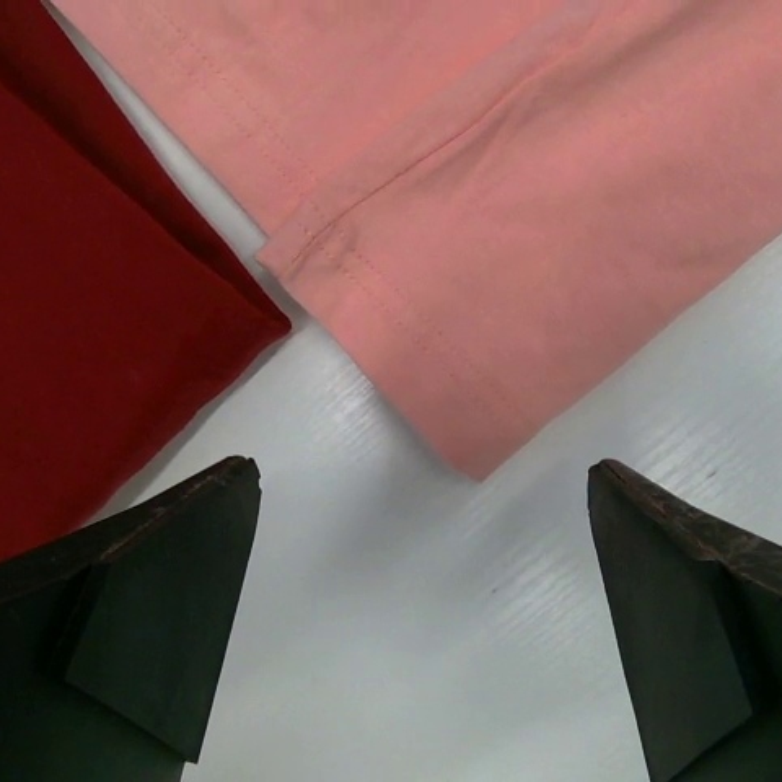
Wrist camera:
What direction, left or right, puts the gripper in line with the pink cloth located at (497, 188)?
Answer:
For the pink cloth located at (497, 188), it's right.
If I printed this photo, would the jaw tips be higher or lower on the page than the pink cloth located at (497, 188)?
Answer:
In the photo, the jaw tips appear lower than the pink cloth located at (497, 188).
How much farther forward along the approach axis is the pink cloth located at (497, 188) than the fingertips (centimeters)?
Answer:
8.3 centimeters in the pointing direction.
